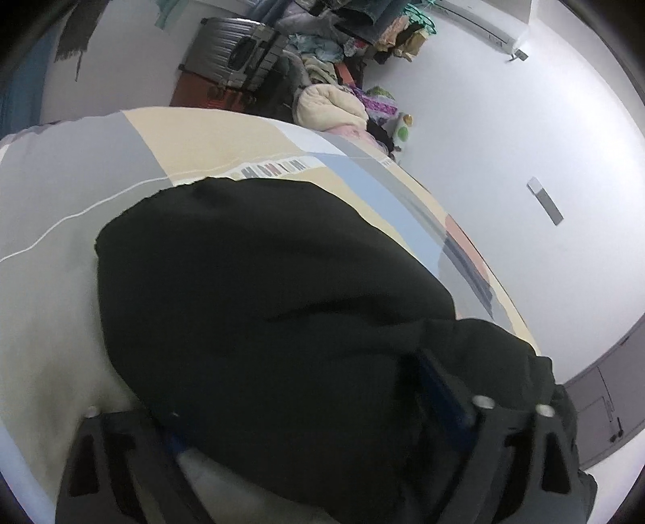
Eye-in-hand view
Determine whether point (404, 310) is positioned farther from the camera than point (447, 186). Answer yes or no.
No
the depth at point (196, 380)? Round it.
3 inches
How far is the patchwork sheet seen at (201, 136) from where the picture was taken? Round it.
9 inches
